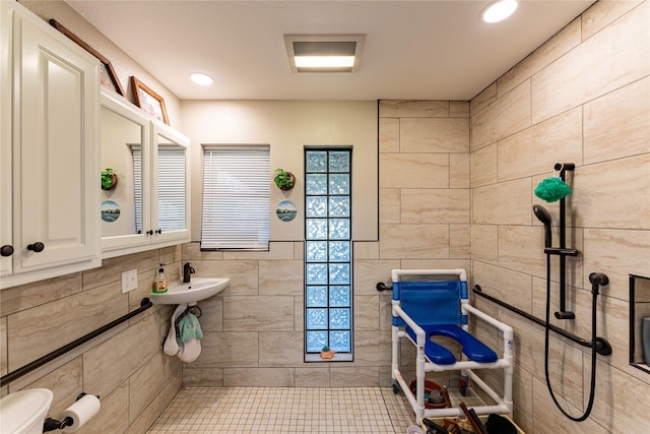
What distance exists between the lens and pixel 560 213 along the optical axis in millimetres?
1411

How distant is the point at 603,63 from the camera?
4.16 feet

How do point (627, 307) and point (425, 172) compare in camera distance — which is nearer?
point (627, 307)

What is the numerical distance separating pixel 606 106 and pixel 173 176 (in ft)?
8.00

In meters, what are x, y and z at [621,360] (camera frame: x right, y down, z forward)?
(1.25, 0.61, 1.19)

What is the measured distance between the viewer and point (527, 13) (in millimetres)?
1374

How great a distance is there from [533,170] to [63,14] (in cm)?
258

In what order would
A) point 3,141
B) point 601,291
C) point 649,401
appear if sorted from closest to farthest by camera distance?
1. point 3,141
2. point 649,401
3. point 601,291

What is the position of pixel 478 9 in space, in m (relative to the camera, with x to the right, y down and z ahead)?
(0.74, -0.99, 1.35)

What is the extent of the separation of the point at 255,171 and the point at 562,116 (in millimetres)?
2085

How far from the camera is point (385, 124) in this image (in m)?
2.38

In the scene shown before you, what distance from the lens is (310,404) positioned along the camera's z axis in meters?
2.15

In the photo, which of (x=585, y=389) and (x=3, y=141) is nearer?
(x=3, y=141)

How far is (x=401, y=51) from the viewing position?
65.9 inches

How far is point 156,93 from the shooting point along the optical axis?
79.0 inches

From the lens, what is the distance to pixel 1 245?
85 centimetres

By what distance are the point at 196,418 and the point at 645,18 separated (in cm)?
323

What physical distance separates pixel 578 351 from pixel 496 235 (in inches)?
33.0

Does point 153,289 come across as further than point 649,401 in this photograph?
Yes

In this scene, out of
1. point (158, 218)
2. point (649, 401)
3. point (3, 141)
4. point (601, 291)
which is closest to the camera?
point (3, 141)

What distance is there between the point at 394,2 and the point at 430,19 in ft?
0.77

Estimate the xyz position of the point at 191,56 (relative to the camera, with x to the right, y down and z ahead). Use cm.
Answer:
(-82, -99, 173)

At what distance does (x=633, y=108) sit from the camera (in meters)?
1.15
